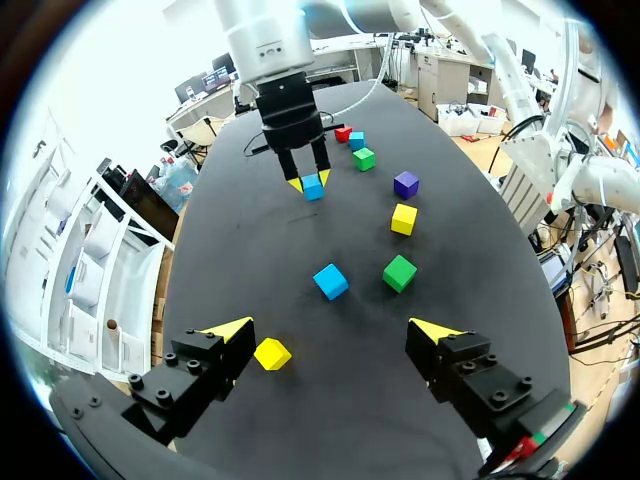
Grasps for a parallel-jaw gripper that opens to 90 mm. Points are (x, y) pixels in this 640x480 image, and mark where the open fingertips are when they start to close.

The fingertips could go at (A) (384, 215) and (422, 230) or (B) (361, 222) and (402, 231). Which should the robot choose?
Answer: A

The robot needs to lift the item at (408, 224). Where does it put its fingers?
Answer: [[387, 218], [420, 228]]

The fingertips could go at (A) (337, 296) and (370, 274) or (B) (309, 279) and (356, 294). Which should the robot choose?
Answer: B

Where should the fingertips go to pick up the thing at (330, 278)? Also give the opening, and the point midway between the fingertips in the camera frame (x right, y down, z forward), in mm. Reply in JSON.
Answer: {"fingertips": [[317, 296], [349, 273]], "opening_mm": 52, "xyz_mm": [4, 54, 274]}

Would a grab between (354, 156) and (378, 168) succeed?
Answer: Yes

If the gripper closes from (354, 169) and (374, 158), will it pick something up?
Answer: Yes

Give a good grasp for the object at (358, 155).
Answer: [[356, 170], [378, 161]]

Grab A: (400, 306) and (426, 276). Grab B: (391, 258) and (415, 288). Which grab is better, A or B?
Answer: B

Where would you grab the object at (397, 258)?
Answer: [[377, 297], [416, 257]]

